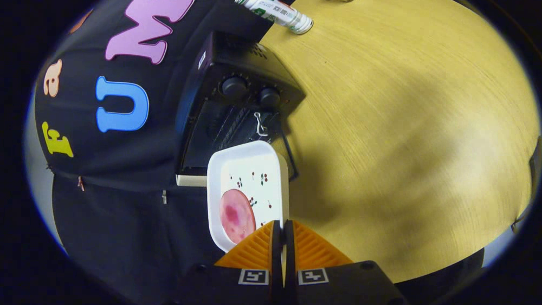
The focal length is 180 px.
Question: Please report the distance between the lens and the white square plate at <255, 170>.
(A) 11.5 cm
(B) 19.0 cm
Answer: (B)

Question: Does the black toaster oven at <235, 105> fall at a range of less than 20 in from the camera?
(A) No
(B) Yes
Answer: (B)

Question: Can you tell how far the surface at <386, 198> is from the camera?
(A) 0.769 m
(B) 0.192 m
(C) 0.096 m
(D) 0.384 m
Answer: (B)

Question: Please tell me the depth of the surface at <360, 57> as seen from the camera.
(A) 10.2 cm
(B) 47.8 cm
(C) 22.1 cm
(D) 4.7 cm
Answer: (C)

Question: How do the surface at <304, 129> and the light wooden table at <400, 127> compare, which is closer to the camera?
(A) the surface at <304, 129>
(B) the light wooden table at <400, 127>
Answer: (B)

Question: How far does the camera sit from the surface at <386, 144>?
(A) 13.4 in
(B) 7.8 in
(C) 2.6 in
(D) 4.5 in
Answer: (B)

